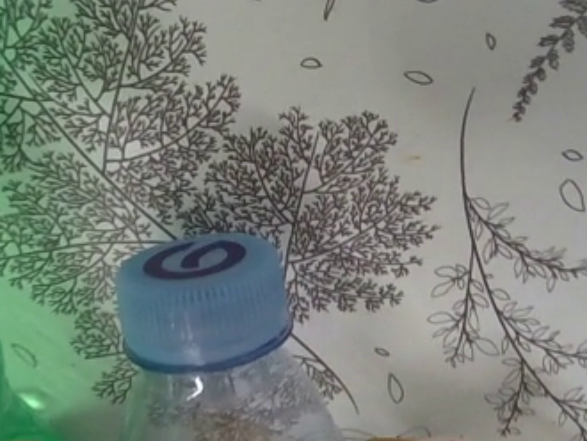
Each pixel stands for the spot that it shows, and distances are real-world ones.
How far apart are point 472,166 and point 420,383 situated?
5.5 centimetres

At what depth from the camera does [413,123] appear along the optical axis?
0.479ft

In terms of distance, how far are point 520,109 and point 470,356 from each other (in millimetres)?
60

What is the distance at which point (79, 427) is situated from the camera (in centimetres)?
16.8

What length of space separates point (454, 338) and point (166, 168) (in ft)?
0.257

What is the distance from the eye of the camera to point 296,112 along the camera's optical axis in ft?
0.466

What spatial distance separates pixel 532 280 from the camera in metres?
0.164

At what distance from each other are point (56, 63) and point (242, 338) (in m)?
0.064

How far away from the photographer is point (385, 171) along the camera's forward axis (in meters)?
0.150

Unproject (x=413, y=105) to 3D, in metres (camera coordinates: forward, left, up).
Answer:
(0.145, -0.024, 0.023)

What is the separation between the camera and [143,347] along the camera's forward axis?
12.2 centimetres

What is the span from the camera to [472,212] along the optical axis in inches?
6.13

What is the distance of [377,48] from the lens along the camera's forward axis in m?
0.139

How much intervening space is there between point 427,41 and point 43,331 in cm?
10.4

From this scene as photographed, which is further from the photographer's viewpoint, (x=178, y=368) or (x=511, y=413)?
(x=511, y=413)

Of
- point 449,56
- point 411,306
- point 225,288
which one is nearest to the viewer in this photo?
point 225,288

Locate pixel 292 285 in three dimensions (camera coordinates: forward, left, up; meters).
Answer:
(0.158, 0.001, -0.015)

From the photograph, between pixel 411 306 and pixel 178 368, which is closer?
pixel 178 368

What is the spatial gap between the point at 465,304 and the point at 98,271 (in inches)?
3.27

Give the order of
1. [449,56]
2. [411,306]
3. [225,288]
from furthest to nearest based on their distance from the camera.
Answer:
[411,306]
[449,56]
[225,288]

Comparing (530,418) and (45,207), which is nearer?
(45,207)

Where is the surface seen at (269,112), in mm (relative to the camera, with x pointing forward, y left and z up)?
(141, 5, 22)

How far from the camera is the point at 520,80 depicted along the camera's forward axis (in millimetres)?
145
